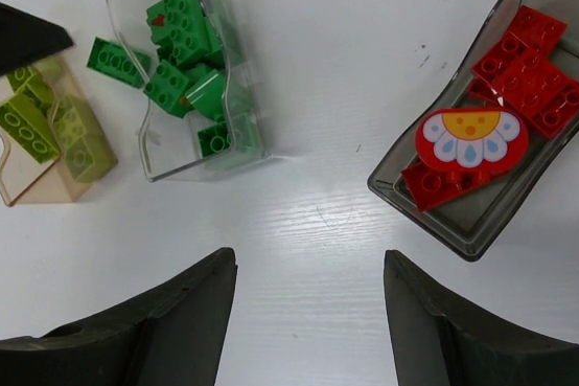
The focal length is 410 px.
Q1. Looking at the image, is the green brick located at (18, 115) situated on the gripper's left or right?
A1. left

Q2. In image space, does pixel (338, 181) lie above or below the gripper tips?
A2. above

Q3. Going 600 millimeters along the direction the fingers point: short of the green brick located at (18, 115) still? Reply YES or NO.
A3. NO

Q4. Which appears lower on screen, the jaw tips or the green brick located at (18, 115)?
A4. the jaw tips

